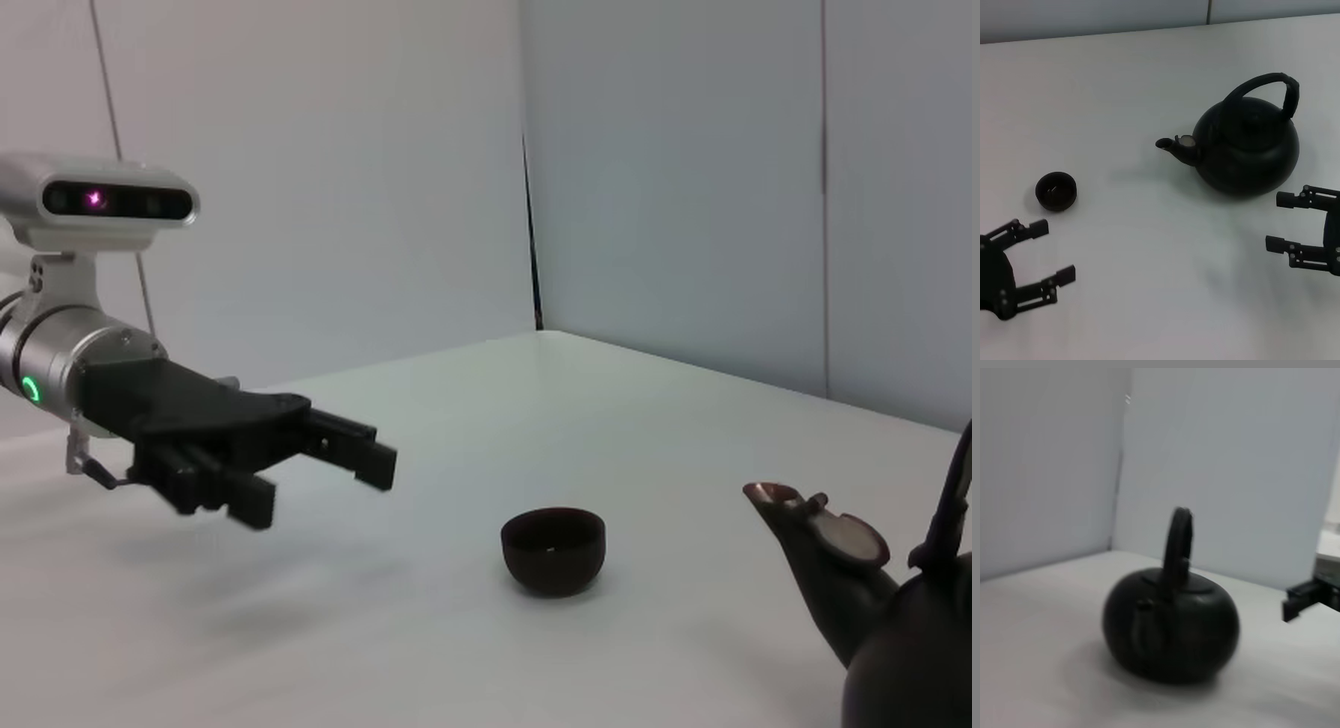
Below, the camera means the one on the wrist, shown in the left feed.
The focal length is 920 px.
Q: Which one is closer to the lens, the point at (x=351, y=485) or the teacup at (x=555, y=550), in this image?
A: teacup at (x=555, y=550)
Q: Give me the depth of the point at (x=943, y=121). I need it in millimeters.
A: 581
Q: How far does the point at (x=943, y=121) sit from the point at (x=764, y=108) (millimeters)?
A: 150
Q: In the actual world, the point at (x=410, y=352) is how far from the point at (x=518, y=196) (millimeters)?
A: 206
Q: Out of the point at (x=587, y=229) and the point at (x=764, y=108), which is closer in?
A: point at (x=764, y=108)
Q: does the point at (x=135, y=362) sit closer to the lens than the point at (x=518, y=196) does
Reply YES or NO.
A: YES
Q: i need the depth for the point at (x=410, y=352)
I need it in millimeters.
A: 961
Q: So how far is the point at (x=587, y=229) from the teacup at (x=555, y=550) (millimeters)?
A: 558
